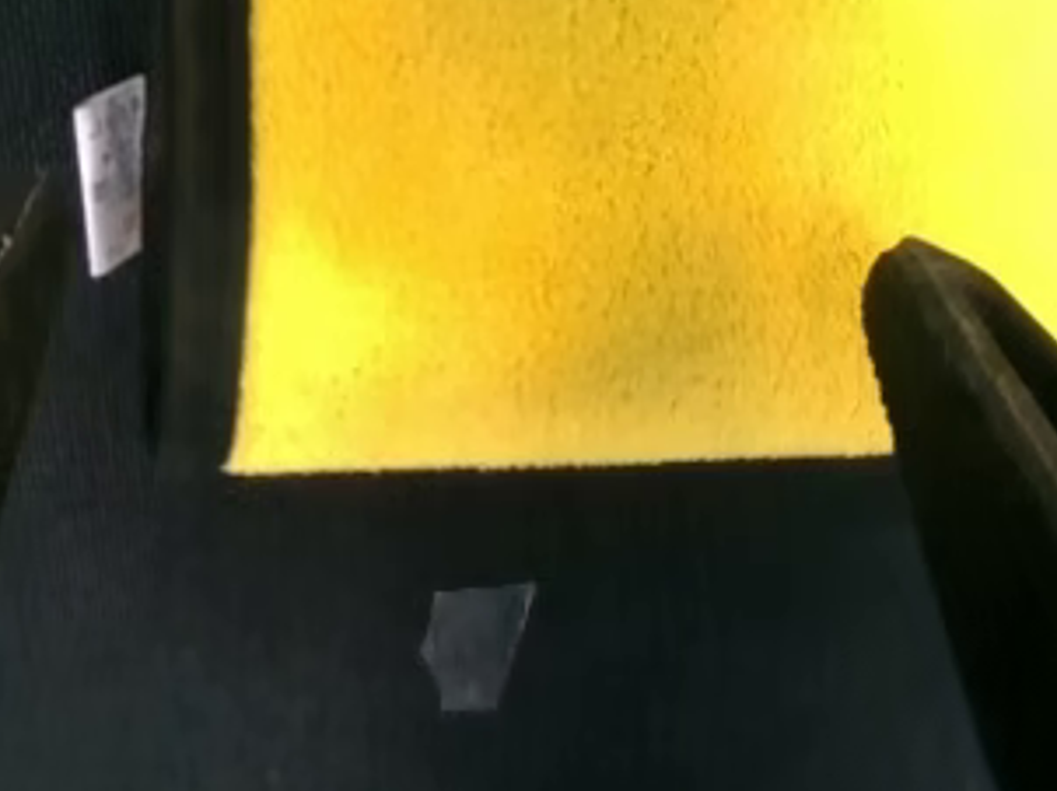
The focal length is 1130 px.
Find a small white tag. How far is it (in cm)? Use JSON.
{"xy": [110, 113], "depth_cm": 16.8}
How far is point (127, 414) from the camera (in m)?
0.178
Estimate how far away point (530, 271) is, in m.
0.157
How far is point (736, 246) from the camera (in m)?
0.157
